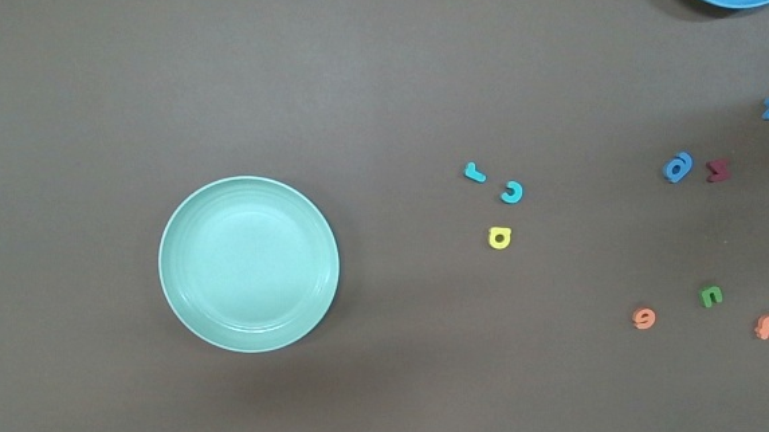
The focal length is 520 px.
### Width of the green plate at (248, 260) please. [cm] Digits only.
19.8

### I'd like the distance from the camera to the green plate at (248, 260). [cm] Digits only.
59.5

